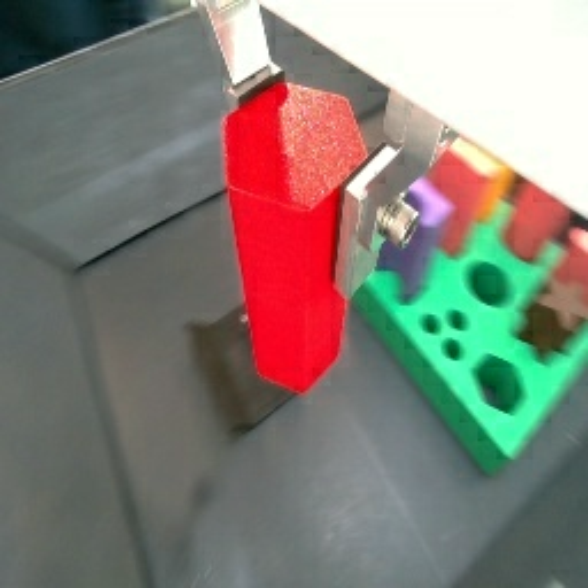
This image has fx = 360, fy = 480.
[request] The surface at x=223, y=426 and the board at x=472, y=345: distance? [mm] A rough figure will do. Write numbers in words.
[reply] Two hundred ninety-two millimetres
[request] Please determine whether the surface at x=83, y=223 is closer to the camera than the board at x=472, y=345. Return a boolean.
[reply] False
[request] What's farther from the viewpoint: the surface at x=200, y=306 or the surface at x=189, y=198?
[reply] The surface at x=189, y=198
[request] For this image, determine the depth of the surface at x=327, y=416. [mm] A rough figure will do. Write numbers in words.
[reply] Four hundred twenty-one millimetres
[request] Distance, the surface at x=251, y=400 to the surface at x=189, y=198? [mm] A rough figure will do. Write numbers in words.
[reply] Two hundred seventy-nine millimetres
